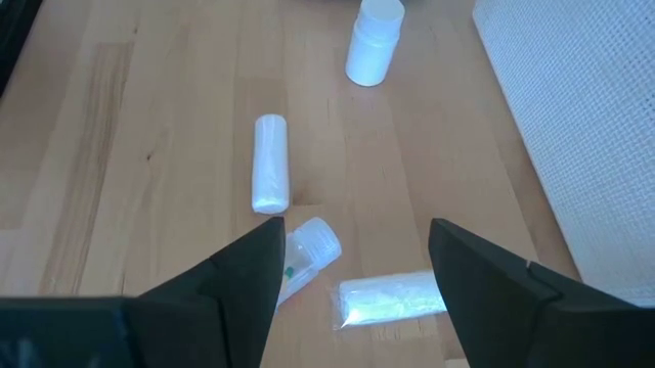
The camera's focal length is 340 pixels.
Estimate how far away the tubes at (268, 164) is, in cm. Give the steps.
Actual size ~ 2.5 cm
Endpoints: (253, 164), (288, 164)
Size in the image = 288 - 253 = 35 px
Depth = focal length * actual size / size in the image = 340 * 2.5 / 35 = 24.3 cm
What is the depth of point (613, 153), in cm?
22.4
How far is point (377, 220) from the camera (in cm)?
25.5
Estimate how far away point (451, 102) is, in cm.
31.9
